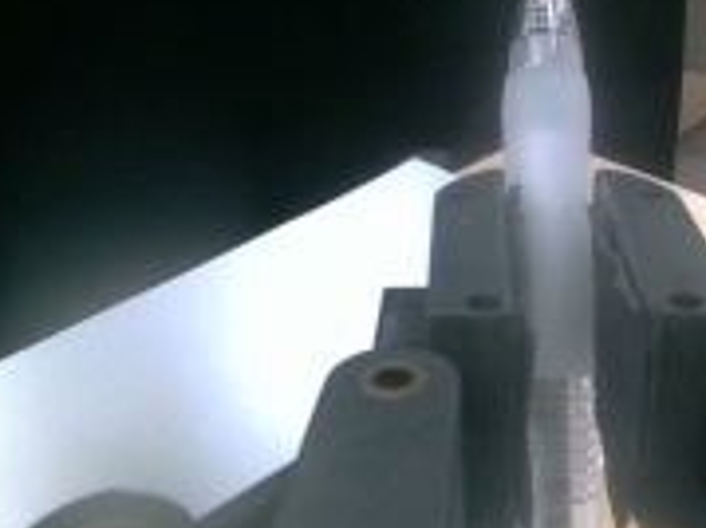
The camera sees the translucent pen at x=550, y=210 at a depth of 8.8 cm.
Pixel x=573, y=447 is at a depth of 8.4 cm.
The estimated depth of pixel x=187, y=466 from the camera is 36.6 cm.
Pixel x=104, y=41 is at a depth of 86.4 cm.
